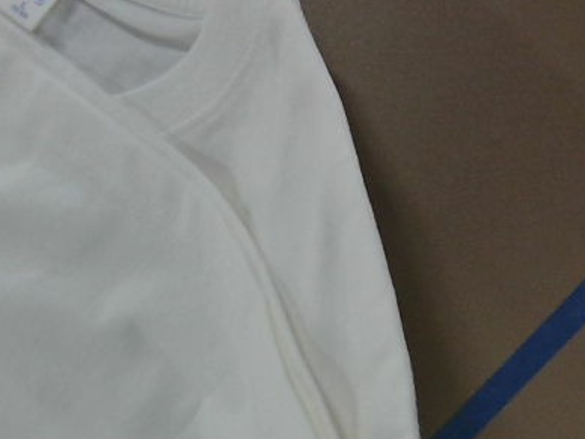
closer one? the surface at <350, 319> / the surface at <379, 227>
surface at <350, 319>

Range to the surface at <379, 204> in cm? Just the number.
24.9

From the surface at <350, 319>, how far is the surface at <428, 382> in cm? Just the number.
5.3

At what distance from the camera does the surface at <490, 358> appear in cm? Just the number.
23.8

What is the true 3D distance from the surface at <85, 82> to the surface at <217, 230> in cm? Just the number.
8.1

How much distance separates the camera from the surface at <428, 382> in cm? Just the number.
24.1

Estimate how far from the lens the surface at <217, 230> is. [cm] Just the number.
24.9

